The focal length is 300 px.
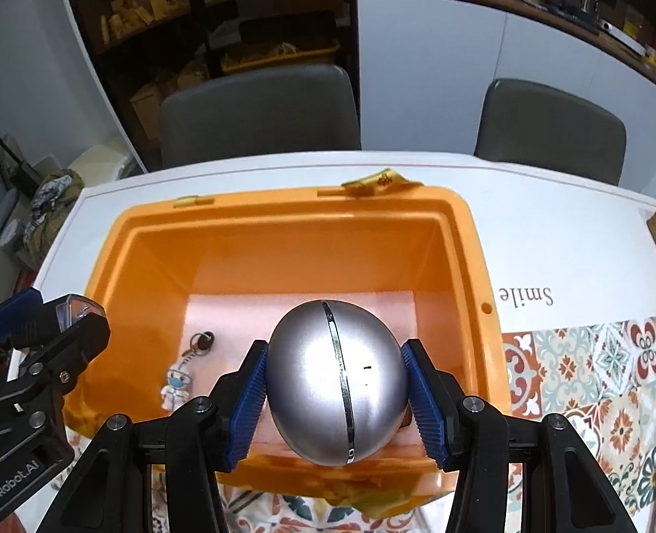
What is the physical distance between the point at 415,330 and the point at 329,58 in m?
0.85

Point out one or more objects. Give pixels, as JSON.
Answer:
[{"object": "dark ring", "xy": [204, 342]}]

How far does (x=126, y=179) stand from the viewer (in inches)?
19.65

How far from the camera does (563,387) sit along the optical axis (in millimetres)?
238

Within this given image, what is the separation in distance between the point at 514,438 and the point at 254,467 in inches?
4.61

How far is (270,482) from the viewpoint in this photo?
0.12 metres

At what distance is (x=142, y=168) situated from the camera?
3.276 ft

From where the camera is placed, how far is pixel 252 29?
0.86 meters

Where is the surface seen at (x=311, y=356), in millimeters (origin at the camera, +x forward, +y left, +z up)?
(94, 5, -29)

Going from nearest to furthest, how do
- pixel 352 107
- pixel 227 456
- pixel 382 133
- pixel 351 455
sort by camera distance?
pixel 227 456 < pixel 351 455 < pixel 352 107 < pixel 382 133

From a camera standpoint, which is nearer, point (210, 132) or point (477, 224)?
point (477, 224)

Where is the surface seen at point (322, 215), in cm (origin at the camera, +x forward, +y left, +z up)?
(21.5, 0.4, 3.7)

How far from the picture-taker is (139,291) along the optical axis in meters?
0.24

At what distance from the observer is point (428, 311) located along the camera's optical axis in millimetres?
247

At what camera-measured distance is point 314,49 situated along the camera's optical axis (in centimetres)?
74.7

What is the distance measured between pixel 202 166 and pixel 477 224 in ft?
1.49

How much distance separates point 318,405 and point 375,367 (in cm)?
2.2

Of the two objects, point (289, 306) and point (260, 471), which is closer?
point (260, 471)
